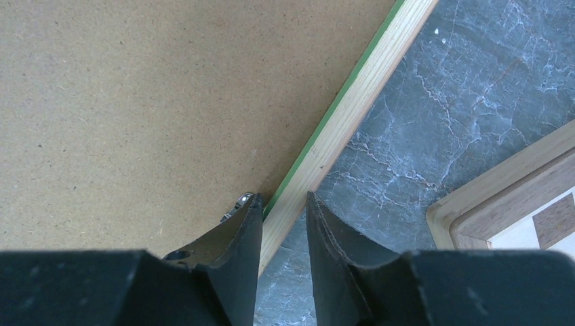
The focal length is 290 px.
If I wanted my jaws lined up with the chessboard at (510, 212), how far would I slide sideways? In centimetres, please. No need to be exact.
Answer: 14 cm right
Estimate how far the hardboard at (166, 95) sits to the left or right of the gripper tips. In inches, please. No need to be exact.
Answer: 2 in left
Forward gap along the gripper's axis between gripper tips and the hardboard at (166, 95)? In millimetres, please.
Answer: approx. 26 mm
